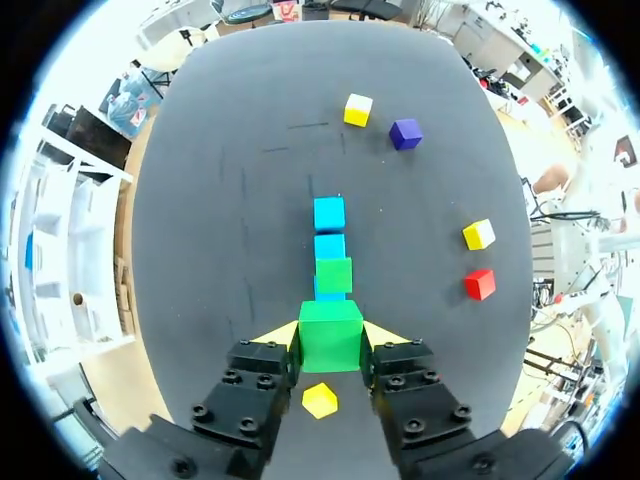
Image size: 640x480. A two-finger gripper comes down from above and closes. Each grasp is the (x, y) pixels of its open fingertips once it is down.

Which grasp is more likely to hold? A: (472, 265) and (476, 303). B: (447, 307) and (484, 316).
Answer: A

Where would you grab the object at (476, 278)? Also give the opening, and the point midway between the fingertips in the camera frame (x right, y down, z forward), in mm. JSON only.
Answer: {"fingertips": [[470, 308], [479, 258]], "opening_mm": 70, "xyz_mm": [198, 54, 232]}

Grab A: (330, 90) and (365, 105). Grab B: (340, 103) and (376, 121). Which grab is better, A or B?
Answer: B

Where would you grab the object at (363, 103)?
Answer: [[338, 109], [374, 119]]

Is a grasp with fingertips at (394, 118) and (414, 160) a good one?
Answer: Yes

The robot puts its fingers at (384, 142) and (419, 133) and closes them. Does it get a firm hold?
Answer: Yes

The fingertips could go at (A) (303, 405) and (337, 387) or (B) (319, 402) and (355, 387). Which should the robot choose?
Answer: A

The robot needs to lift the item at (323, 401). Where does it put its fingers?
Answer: [[303, 408], [345, 391]]

